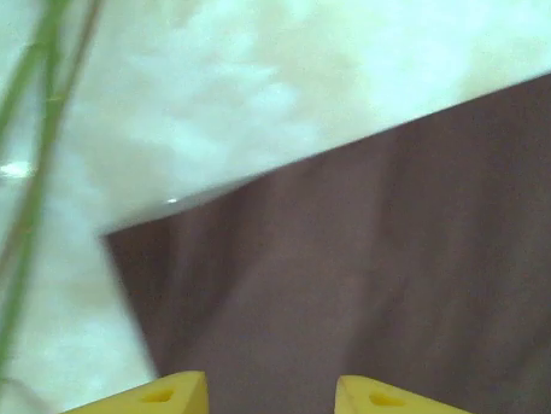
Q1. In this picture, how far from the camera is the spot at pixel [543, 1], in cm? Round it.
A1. It's 25 centimeters away.

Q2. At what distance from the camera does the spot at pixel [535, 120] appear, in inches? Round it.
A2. That's 10 inches.

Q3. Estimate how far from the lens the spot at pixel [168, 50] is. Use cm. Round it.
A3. 18 centimeters or so.

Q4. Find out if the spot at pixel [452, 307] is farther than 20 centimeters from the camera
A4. Yes.

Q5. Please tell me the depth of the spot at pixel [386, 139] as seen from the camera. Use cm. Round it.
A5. Depth: 23 centimeters.

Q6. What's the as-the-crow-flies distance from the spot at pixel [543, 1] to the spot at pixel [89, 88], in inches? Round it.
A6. Roughly 9 inches in a straight line.

